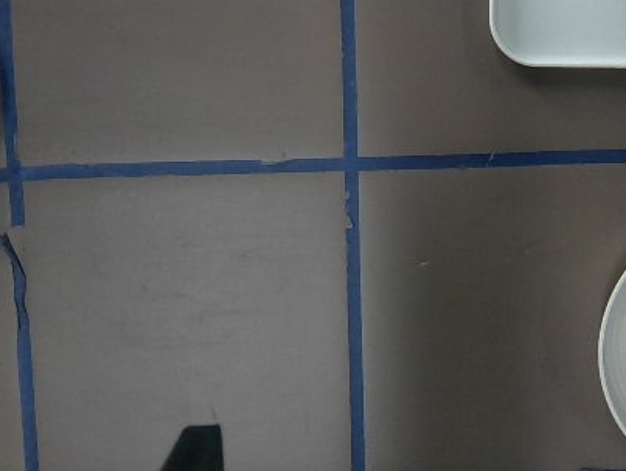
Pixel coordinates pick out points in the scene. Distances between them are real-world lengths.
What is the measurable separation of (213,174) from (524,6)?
0.25 meters

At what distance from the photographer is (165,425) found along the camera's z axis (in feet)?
1.81

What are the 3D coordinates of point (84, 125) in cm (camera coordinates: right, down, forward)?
(-16.2, -7.9, 52.6)

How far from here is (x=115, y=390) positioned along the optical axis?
551mm

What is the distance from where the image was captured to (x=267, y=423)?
0.55 meters

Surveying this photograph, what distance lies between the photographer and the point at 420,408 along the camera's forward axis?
0.54 meters

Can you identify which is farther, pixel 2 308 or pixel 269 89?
pixel 2 308

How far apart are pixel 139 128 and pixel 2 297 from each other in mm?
159

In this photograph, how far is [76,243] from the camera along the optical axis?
21.19 inches

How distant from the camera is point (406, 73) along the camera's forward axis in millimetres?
502

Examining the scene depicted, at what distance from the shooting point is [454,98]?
0.50 metres

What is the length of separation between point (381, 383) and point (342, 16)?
0.27 m

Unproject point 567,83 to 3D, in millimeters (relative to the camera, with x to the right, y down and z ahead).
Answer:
(181, -108, 493)

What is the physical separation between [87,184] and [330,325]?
0.660 feet

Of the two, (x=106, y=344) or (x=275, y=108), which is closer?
(x=275, y=108)

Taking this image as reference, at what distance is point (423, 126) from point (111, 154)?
8.81 inches

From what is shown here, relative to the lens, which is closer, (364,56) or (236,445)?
(364,56)

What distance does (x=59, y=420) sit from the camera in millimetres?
558

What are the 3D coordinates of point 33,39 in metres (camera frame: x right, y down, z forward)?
(-0.196, -0.139, 0.520)

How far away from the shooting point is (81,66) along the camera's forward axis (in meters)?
0.52

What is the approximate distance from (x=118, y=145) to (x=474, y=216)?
0.852 ft
